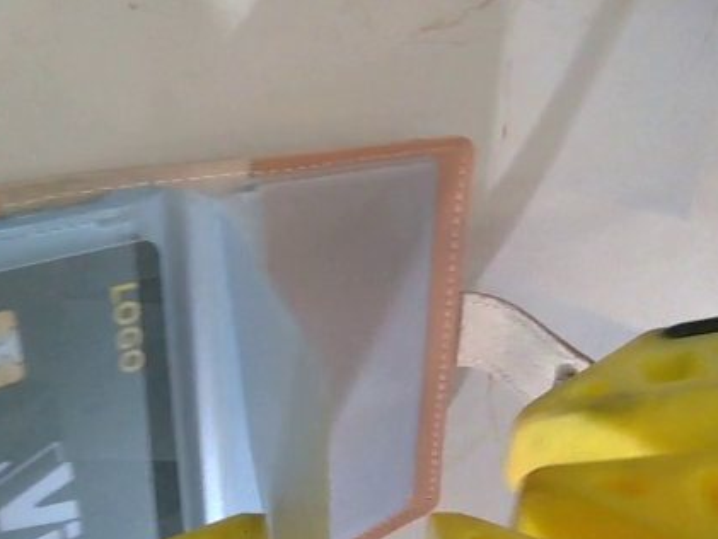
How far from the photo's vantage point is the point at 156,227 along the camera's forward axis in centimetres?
10.5

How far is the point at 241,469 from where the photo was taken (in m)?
0.130

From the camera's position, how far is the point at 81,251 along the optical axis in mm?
94

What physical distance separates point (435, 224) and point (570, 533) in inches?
3.76

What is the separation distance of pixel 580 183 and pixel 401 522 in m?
0.121

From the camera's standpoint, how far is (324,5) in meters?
0.129

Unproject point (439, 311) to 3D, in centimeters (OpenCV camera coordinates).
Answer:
(2.1, 1.1, 18.2)

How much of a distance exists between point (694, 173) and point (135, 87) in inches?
10.08

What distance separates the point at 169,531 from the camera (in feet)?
0.392

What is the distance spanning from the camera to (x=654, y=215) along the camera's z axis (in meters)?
0.271

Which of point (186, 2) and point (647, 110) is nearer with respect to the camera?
point (186, 2)

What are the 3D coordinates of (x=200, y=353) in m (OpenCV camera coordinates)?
(-0.028, 0.015, 0.115)

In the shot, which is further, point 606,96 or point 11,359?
point 606,96

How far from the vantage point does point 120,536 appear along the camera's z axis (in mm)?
112

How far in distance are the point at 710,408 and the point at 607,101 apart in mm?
139

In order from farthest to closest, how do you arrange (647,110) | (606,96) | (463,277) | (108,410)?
(647,110)
(606,96)
(463,277)
(108,410)

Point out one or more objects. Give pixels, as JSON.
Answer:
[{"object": "clear leaf", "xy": [302, 435]}]

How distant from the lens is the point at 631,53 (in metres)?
0.220
